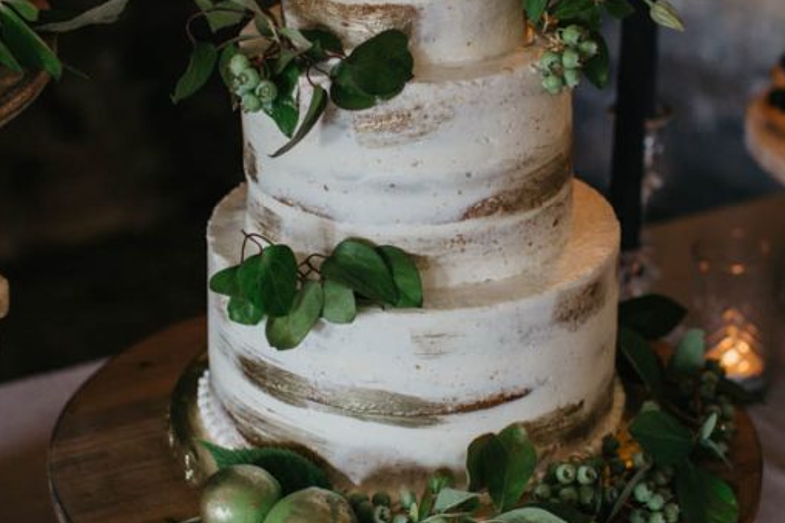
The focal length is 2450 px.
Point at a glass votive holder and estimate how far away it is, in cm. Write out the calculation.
Pixel: (734, 303)
Opposite edges: (725, 230), (748, 391)
Apparent span = sqrt((748 - 725)**2 + (391 - 230)**2) = 163 px
Actual span ~ 11.1 cm
Distance = focal length * actual span / apparent span = 2450 * 11.1 / 163 = 166.8 cm
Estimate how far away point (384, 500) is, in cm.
130.9
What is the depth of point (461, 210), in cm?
131.0
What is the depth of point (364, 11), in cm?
129.1
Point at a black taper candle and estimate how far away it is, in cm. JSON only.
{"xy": [637, 28], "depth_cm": 149.5}
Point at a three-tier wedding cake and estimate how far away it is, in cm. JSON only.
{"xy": [421, 165], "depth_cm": 129.2}
